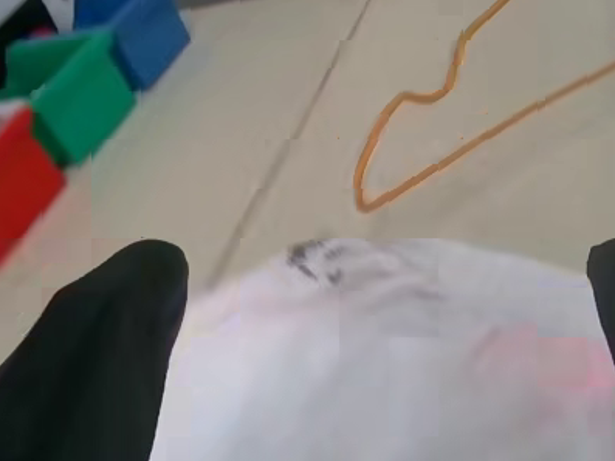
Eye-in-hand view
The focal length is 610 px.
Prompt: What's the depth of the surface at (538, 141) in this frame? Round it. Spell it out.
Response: thirty-six centimetres

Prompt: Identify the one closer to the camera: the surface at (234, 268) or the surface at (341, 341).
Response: the surface at (341, 341)

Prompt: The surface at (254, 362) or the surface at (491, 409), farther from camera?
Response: the surface at (254, 362)

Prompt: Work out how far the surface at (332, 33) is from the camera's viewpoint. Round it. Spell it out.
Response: fifty-eight centimetres

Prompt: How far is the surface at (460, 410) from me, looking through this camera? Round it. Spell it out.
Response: twenty-four centimetres

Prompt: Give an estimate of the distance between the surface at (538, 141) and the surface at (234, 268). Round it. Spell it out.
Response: twenty centimetres

